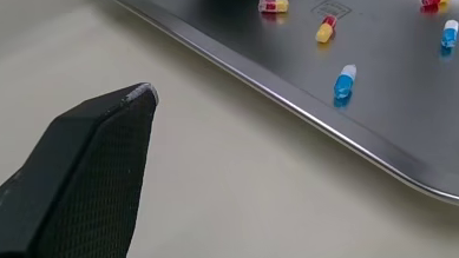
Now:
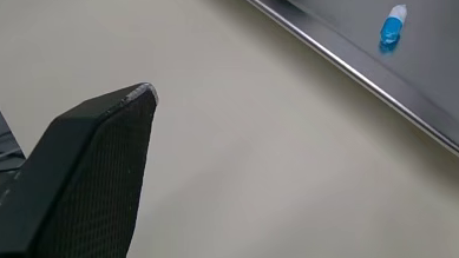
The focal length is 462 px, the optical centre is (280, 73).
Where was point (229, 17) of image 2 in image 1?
[193, 79]
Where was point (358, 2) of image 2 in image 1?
[312, 64]
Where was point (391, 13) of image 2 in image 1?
[342, 71]
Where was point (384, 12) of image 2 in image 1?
[336, 71]
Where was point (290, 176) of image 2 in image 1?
[256, 219]
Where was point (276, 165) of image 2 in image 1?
[241, 210]
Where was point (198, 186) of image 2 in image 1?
[165, 234]
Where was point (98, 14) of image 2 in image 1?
[64, 80]
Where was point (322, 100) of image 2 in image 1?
[283, 149]
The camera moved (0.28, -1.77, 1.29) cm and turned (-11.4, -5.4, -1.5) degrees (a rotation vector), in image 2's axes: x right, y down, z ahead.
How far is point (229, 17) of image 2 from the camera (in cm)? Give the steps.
Same point in image 1: (193, 79)
Lens distortion: small
Corrected for the turn = (193, 79) rotated by (11.4, 5.4, 1.5) degrees = (238, -15)
Parallax in y = -15 - 17 = -32 px
Pixels from centre = -15 - 73 = -88 px
Depth = (focal length * move down - pixels from centre * move ahead) / parallax = (462 * (-1.77) - (-88) * 1.29) / (-32) = (-817.74 - (-113.52)) / (-32) = -704.22 / (-32) = 22.0 cm
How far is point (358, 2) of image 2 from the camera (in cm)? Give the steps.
Same point in image 1: (312, 64)
Lens distortion: small
Corrected for the turn = (312, 64) rotated by (11.4, 5.4, 1.5) degrees = (359, -29)
Parallax in y = -29 - 2 = -31 px
Pixels from centre = -29 - 73 = -102 px
Depth = (focal length * move down - pixels from centre * move ahead) / parallax = (462 * (-1.77) - (-102) * 1.29) / (-31) = (-817.74 - (-131.58)) / (-31) = -686.16 / (-31) = 22.1 cm
